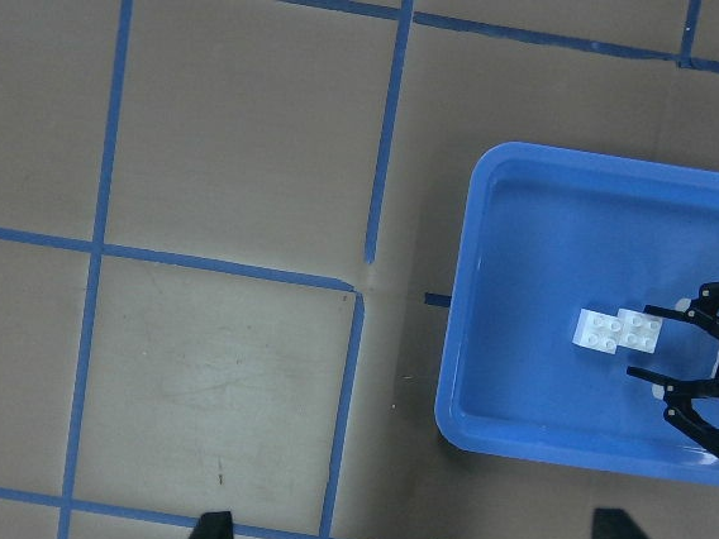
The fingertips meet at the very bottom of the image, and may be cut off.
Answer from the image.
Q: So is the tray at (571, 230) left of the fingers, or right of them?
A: Right.
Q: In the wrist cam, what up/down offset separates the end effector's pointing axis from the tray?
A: Up: 86 mm.
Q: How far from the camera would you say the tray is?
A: 520 mm.
